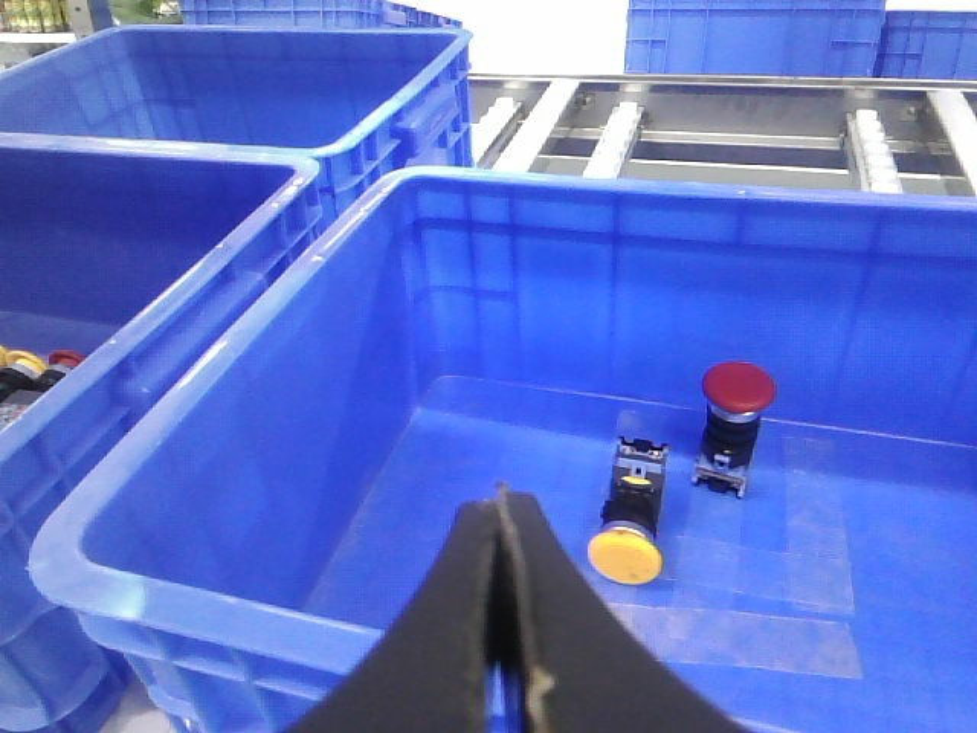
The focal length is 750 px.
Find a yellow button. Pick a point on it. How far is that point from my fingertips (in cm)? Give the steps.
Where the fingertips would meet: at (503, 555), depth ≈ 11.7 cm
Yellow button: at (622, 553), depth ≈ 39.6 cm
Ahead = object depth − fingertip depth = 39.6 − 11.7 = 27.9 cm
Right of the fingertips ≈ 7.0 cm
Down from the fingertips ≈ 7.5 cm
Total distance = √(ahead² + right² + down²) = √(27.9² + 7.0² + 7.5²) = 29.7 cm
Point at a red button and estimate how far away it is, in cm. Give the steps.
Position in the image: (738, 388)
Opposite edges: (702, 387), (774, 387)
Apparent size = 774 − 702 = 72 px
Real size ≈ 3.8 cm
Depth = focal length × real size / apparent size = 750 × 3.8 / 72 = 39.6 cm
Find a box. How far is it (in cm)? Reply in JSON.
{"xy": [486, 324], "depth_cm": 51.3}
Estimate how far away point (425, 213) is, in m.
0.475
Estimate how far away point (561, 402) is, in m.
0.519
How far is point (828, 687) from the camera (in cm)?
36.0
